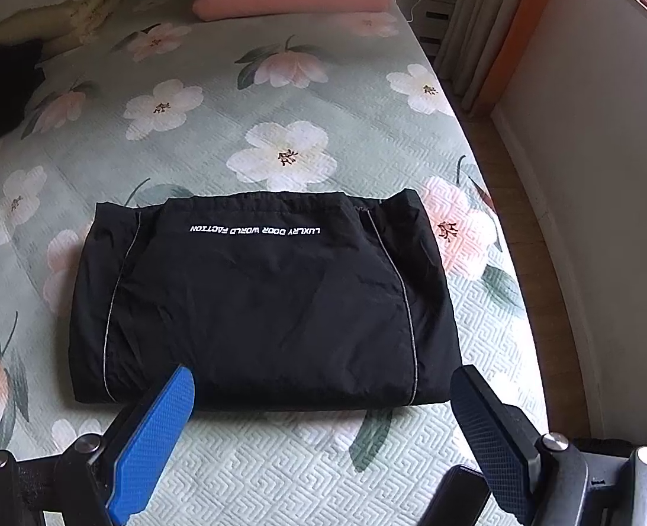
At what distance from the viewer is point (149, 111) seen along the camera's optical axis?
0.70 metres

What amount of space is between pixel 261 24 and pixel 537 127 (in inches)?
42.51

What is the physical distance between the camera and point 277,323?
411mm

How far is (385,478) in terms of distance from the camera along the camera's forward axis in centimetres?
42.5

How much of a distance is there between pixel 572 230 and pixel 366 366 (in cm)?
110.1

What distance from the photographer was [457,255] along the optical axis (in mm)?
578

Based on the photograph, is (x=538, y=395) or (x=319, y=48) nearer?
(x=538, y=395)

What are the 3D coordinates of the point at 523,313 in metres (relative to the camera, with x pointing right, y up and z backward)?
(0.336, -0.083, -0.541)

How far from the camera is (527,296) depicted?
3.774 feet

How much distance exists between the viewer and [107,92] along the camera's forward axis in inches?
28.88

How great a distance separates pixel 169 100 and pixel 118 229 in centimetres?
39.6

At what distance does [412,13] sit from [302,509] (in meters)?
1.72

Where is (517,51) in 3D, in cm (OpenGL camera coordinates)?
(78.5, 85.9, -113.8)

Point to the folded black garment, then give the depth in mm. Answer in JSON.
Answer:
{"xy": [262, 301], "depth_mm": 420}

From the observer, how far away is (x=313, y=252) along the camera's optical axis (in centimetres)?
45.3

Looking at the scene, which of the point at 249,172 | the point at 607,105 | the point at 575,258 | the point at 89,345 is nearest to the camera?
the point at 89,345

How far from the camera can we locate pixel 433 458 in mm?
438

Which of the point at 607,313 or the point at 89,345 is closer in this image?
the point at 89,345
